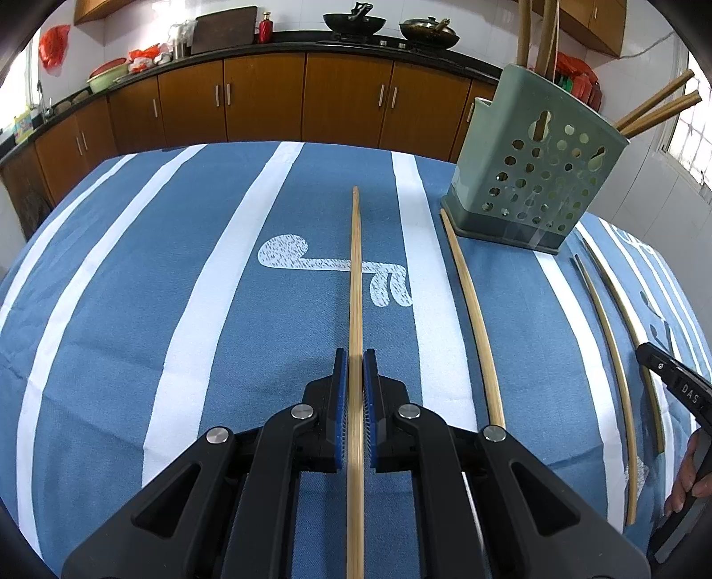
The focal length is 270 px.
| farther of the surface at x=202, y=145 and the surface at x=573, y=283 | the surface at x=202, y=145 |
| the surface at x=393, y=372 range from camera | 13 centimeters |
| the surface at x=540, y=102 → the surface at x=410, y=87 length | 117 centimeters |
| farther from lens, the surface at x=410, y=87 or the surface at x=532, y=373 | the surface at x=410, y=87 |
